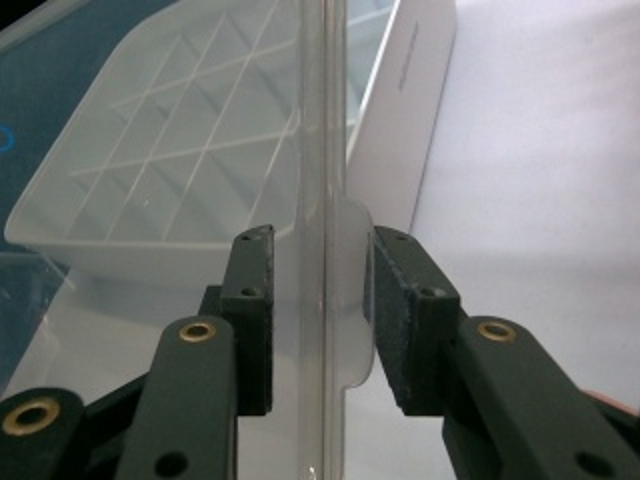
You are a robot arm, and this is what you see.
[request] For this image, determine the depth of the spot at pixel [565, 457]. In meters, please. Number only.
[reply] 0.049
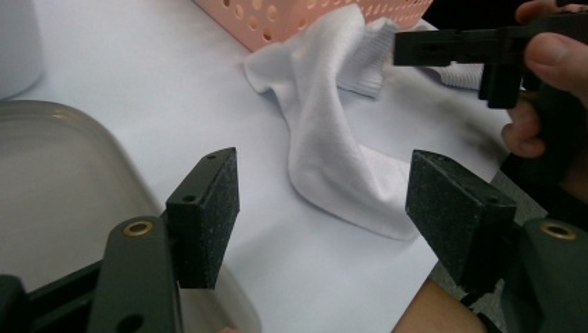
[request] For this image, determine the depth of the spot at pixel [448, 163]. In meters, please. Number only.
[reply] 0.091
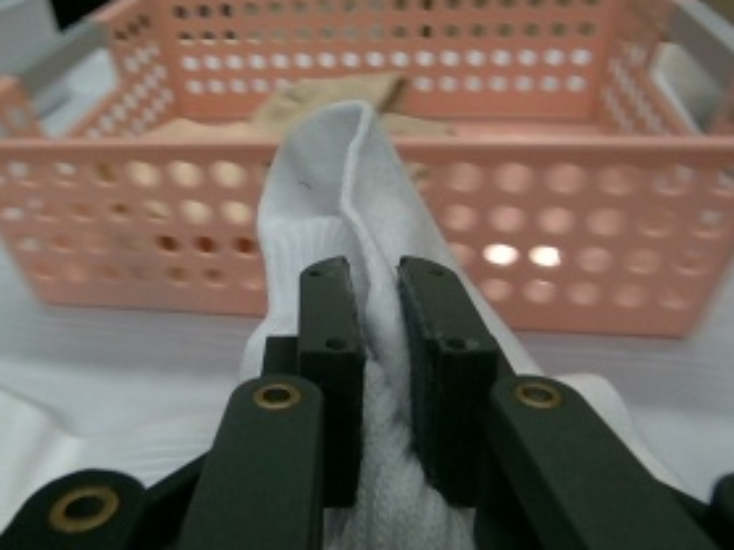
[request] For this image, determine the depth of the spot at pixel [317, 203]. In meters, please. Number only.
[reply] 0.136
